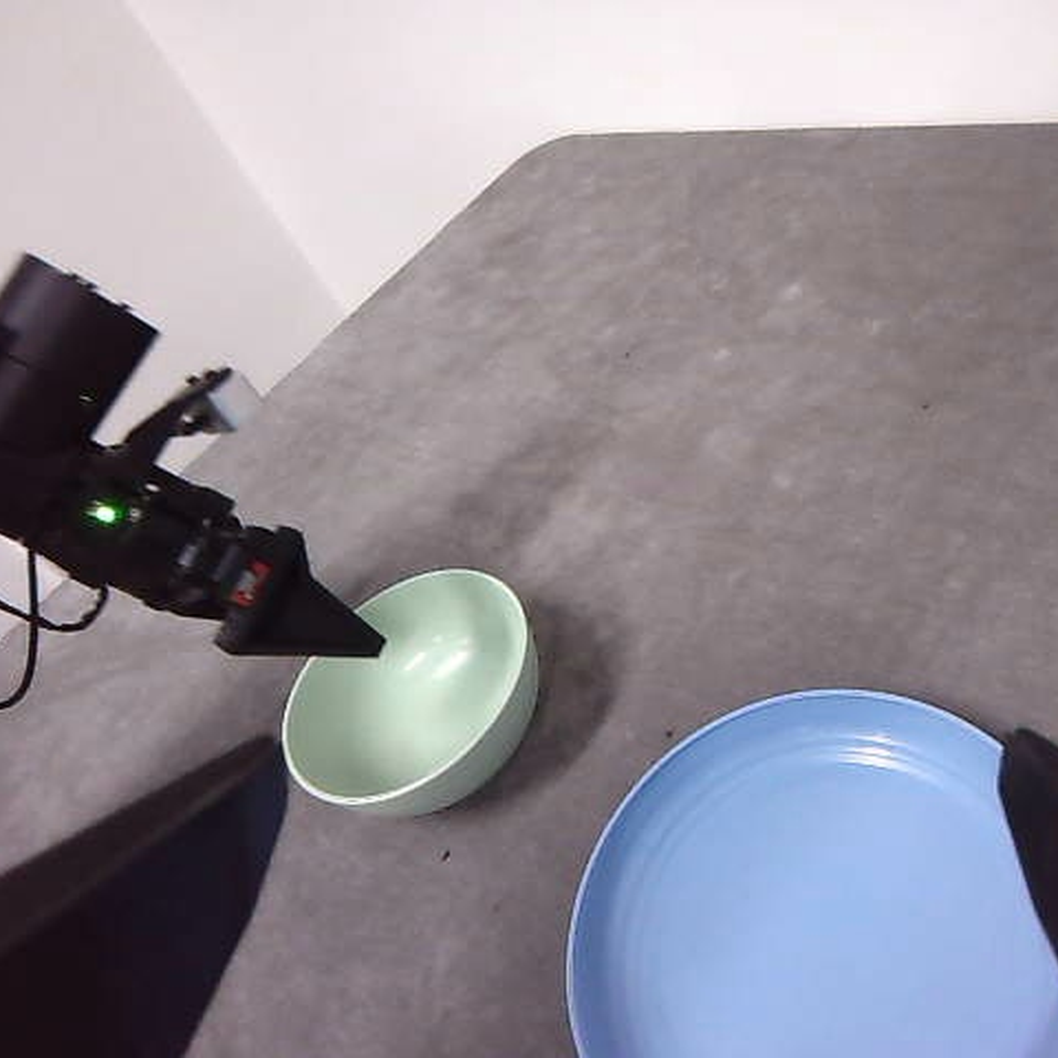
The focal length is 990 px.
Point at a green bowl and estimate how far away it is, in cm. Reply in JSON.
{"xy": [397, 732], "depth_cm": 53.9}
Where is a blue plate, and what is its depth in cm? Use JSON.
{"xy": [805, 887], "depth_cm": 39.8}
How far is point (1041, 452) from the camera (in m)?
0.511
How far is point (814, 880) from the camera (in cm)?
39.9
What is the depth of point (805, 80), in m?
0.808
